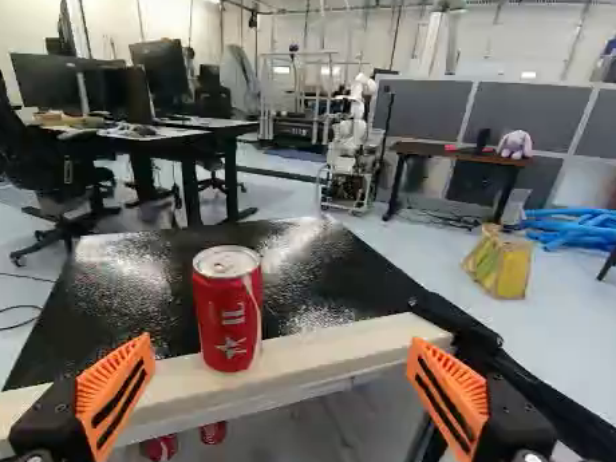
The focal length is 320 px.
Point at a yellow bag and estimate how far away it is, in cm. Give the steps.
Position in the image: (500, 263)
Opposite edges: (472, 249), (527, 276)
Span in the image = sqrt((527 - 472)^2 + (276 - 249)^2) = 61 px
Physical span ≈ 37.0 cm
Distance = focal length * physical span / span in the image = 320 * 37.0 / 61 = 194.1 cm
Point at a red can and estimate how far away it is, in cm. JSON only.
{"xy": [228, 310], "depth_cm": 25.3}
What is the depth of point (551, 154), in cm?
278.4
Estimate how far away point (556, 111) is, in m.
2.659
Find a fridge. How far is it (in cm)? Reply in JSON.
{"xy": [304, 263], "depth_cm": 48.4}
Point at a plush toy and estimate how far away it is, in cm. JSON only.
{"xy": [513, 145], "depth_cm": 256.0}
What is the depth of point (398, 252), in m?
2.437
